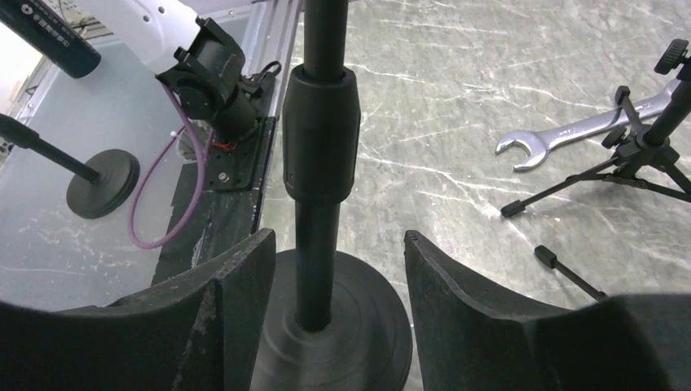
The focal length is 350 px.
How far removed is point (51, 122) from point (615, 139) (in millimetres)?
834

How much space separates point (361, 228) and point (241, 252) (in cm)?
28.0

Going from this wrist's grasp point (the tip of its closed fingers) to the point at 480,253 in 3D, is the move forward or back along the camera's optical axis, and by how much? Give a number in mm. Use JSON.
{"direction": "forward", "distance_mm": 197}

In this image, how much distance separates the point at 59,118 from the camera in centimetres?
62.6

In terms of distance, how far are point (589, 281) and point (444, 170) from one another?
0.17 m

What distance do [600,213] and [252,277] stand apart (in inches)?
13.73

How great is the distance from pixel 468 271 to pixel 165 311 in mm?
73

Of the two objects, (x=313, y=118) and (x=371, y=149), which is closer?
(x=313, y=118)

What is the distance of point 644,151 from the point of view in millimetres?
286

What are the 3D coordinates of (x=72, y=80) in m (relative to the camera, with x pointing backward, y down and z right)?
(-0.673, -0.219, -0.537)

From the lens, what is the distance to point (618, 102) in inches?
14.80

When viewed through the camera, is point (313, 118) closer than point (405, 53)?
Yes

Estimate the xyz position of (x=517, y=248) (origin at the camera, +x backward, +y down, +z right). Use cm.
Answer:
(-34.0, 5.3, 15.9)

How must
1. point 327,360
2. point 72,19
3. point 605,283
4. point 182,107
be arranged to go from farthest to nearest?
point 72,19
point 182,107
point 605,283
point 327,360

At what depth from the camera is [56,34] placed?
0.61 metres

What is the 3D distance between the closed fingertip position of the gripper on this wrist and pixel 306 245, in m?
0.02

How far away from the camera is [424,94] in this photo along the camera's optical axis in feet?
1.49

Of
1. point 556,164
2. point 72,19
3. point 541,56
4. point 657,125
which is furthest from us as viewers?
point 72,19

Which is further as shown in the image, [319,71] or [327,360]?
[327,360]

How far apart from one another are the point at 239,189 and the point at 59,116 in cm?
44.7

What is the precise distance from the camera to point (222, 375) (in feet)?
0.30

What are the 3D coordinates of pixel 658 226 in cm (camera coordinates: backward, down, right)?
(-31.9, 3.0, 28.0)

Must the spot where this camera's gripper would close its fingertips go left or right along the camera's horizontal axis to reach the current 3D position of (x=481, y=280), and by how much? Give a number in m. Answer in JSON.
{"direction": "right", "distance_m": 0.039}

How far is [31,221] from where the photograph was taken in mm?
518

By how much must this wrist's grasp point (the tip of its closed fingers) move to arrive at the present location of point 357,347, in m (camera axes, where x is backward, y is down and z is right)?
(-0.023, 0.056, 0.008)

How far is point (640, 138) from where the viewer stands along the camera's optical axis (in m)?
0.29

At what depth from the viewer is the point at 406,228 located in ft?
1.23
